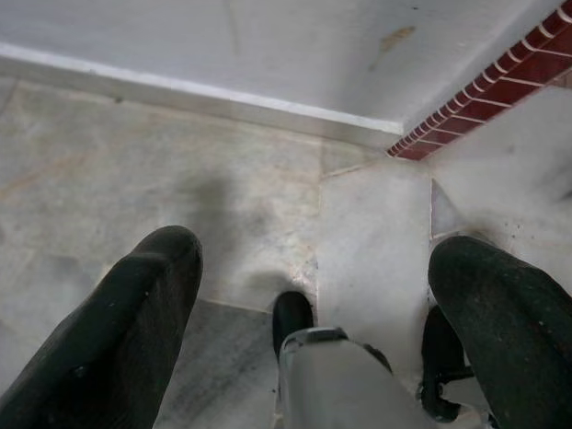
Which one is more in the foreground, the point at (472, 360) or the point at (437, 167)? Reply in plain English. -> The point at (472, 360) is nearer.
From the viewpoint of this shot, is the floor at (132, 169) under 150 cm away? -> yes
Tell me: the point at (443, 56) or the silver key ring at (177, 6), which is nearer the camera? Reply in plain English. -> I don't see the silver key ring anywhere in the frame.
So how far away from us is the point at (133, 215) in this picture? (Unit: cm) Reply in plain English. -> It's roughly 65.8 cm from the lens.
